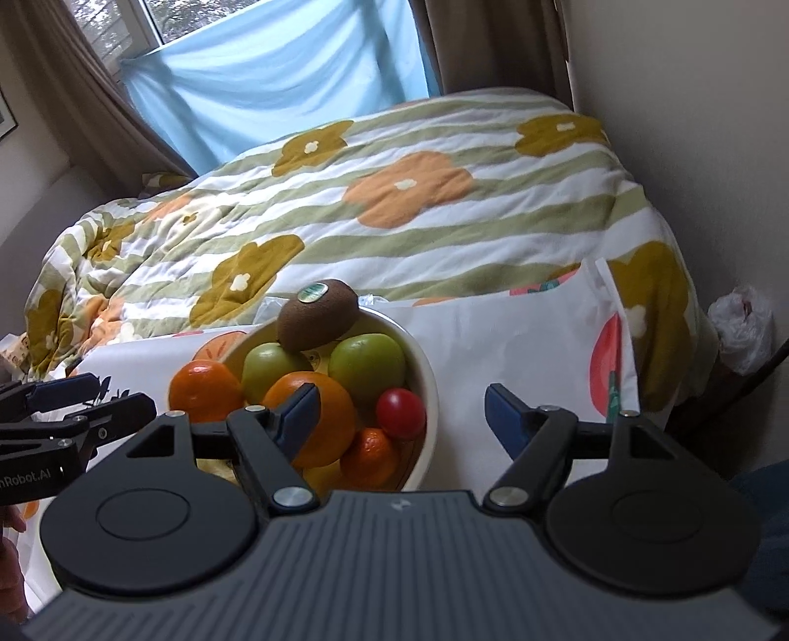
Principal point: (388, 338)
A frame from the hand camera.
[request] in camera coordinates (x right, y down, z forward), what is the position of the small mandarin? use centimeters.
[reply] (-1.7, 8.7, 20.2)
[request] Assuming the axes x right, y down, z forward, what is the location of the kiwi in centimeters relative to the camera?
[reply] (-5.5, 1.3, 24.9)
